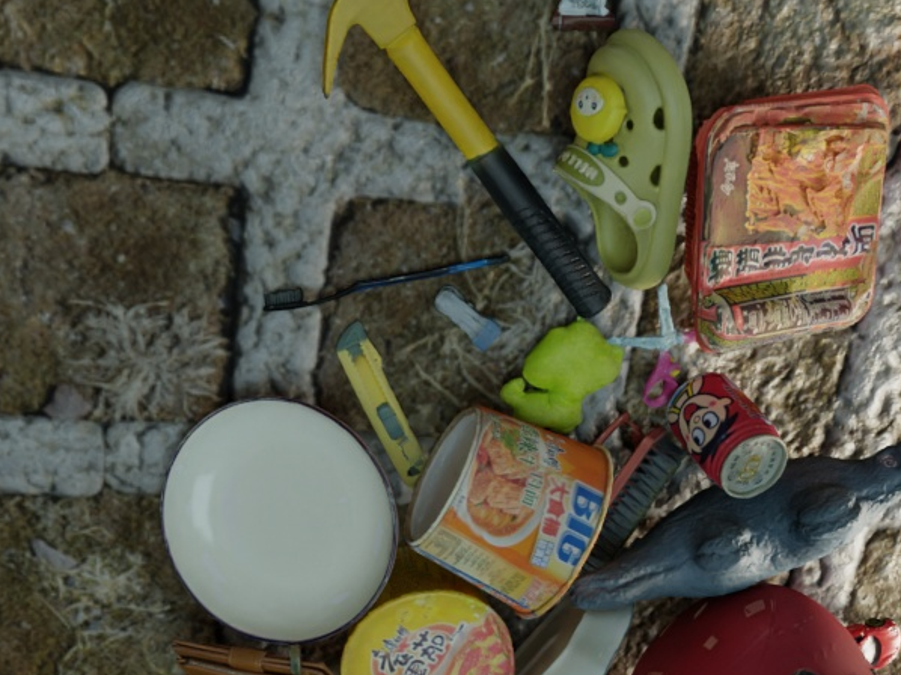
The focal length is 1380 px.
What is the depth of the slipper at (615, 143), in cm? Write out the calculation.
Edges: (648, 33), (607, 274)
True span across the view ≈ 17.6 cm
Span in pixels = √((648 − 607)² + (274 − 33)²) = 244 px
Depth = focal length × true span / span in pixels = 1380 × 17.6 / 244 = 99.5 cm
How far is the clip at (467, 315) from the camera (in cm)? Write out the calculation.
Edges: (439, 289), (494, 343)
True span across the view ≈ 5.9 cm
Span in pixels = √((494 − 439)² + (343 − 289)²) = 77 px
Depth = focal length × true span / span in pixels = 1380 × 5.9 / 77 = 105.7 cm
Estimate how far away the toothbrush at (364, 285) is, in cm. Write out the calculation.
Edges: (263, 303), (504, 264)
True span across the view ≈ 18.3 cm
Span in pixels = √((504 − 263)² + (303 − 264)²) = 244 px
Depth = focal length × true span / span in pixels = 1380 × 18.3 / 244 = 103.5 cm
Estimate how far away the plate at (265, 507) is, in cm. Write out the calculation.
Edges: (279, 399), (279, 643)
True span across the view ≈ 18.7 cm
Span in pixels = 643 − 399 = 244 px
Depth = focal length × true span / span in pixels = 1380 × 18.7 / 244 = 105.8 cm
